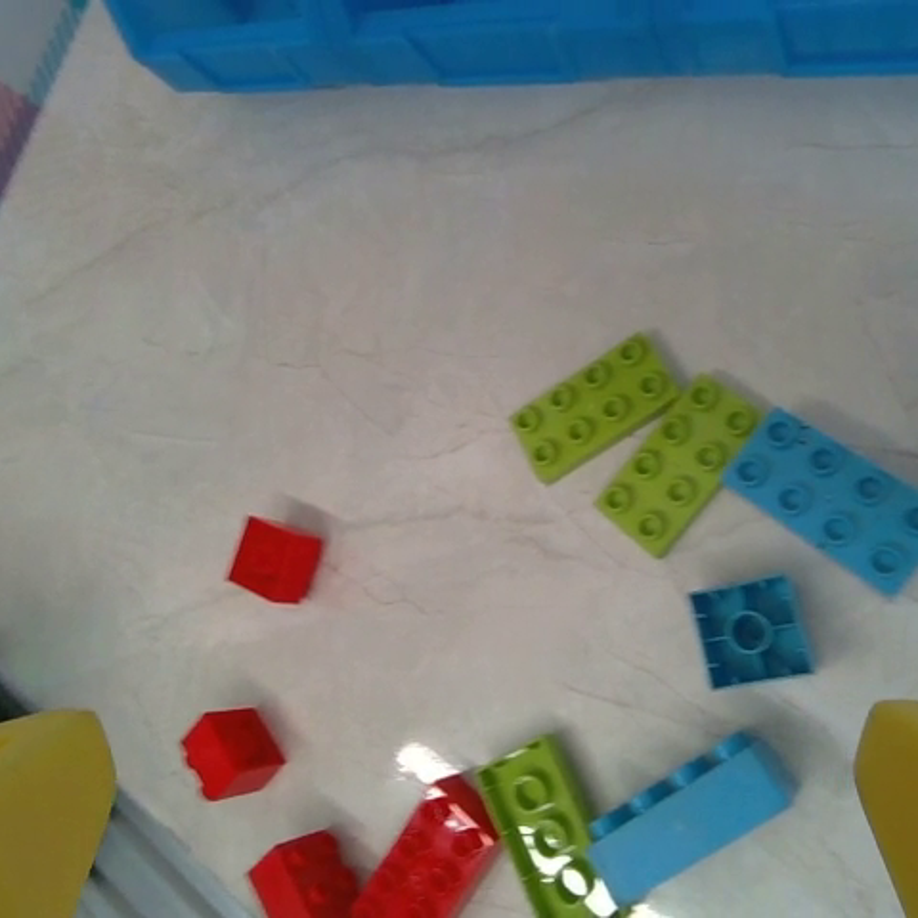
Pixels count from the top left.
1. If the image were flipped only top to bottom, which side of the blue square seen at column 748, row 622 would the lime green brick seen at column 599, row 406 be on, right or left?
Left
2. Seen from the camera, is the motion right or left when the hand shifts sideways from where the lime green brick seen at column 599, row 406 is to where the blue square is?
Right
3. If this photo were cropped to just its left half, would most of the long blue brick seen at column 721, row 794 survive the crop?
No
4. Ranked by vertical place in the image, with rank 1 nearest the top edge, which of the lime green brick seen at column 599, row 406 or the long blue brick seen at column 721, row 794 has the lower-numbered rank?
The lime green brick
